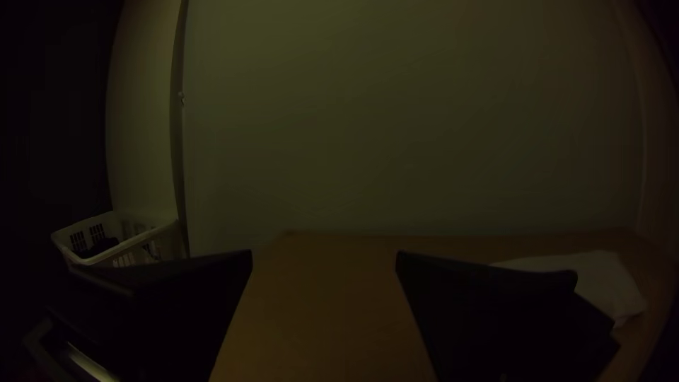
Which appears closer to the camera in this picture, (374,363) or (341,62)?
(374,363)

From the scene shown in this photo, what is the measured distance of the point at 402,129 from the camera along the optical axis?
0.520 meters

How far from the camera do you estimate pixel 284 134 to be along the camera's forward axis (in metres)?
0.581

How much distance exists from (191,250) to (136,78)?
2.316 feet

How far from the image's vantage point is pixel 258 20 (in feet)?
1.733

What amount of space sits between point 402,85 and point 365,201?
28.7 cm

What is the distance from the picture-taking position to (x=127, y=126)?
0.717 meters

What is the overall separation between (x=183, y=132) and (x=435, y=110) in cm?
70.4

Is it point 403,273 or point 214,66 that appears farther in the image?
point 214,66

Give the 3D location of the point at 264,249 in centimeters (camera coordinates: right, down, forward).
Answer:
(-11.9, 11.2, 47.5)

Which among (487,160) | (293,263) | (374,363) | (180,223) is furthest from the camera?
(180,223)

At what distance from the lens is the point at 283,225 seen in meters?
0.631

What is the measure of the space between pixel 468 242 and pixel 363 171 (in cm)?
29.0

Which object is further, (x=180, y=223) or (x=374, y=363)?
(x=180, y=223)

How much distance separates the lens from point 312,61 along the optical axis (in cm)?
53.0

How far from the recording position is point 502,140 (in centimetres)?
46.5

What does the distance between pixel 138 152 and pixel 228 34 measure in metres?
0.550

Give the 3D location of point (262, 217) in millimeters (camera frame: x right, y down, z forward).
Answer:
(-164, 64, 641)

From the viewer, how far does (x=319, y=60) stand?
0.527 meters

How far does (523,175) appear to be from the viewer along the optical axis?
1.531ft

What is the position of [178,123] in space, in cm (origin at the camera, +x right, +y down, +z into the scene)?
(-47.2, -22.9, 66.9)

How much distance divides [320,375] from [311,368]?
1.2 cm

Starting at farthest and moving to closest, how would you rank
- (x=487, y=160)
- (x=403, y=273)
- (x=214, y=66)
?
(x=214, y=66) → (x=487, y=160) → (x=403, y=273)
